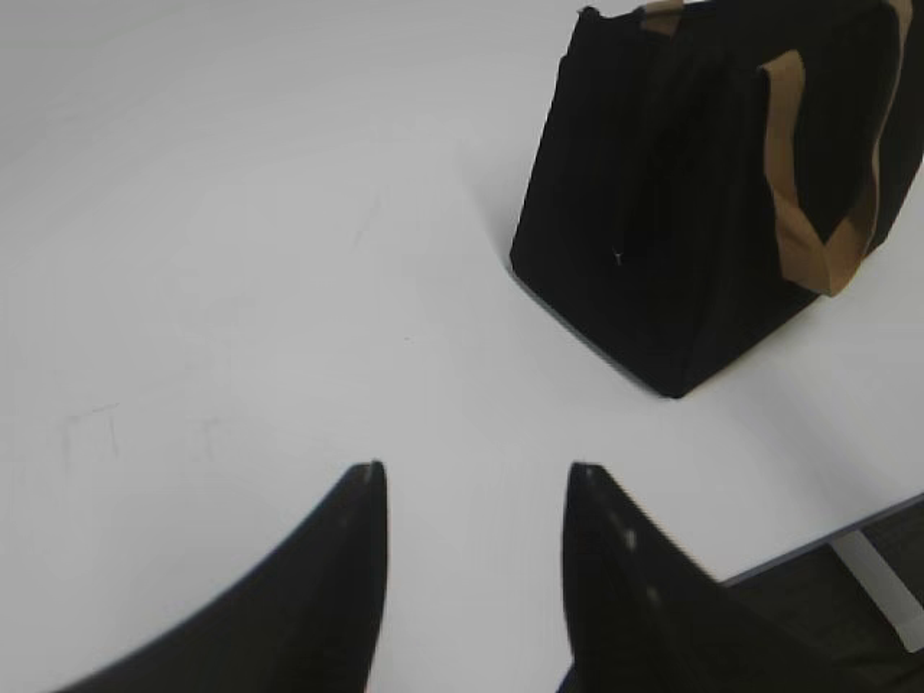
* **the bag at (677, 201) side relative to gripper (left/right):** right
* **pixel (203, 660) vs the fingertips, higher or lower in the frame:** lower
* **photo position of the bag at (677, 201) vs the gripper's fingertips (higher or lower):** higher
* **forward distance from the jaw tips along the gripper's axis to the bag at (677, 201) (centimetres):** 26
